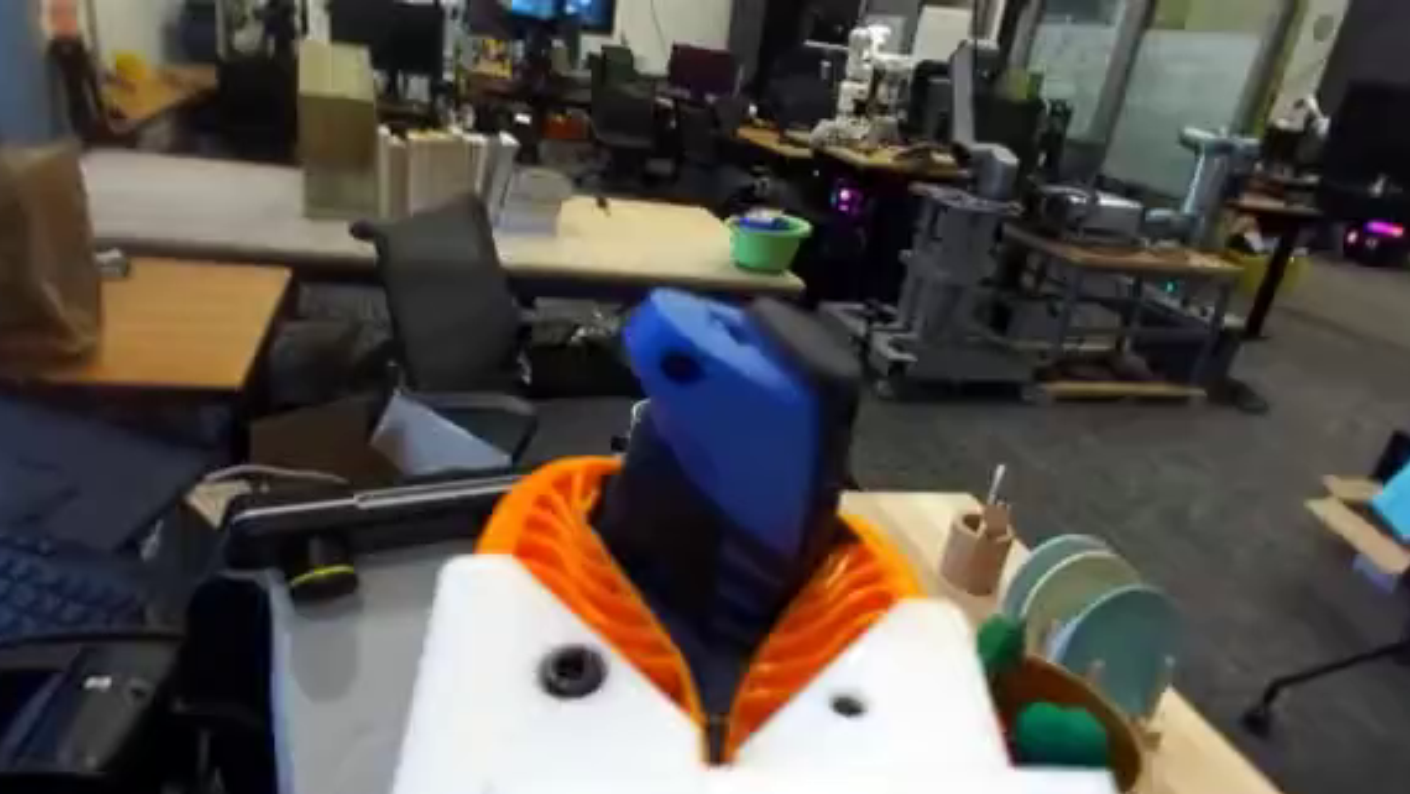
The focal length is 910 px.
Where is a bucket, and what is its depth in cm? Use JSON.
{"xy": [770, 236], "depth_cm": 234.6}
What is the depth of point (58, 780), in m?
0.296
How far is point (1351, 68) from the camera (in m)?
6.002
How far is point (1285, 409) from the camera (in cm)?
471.9
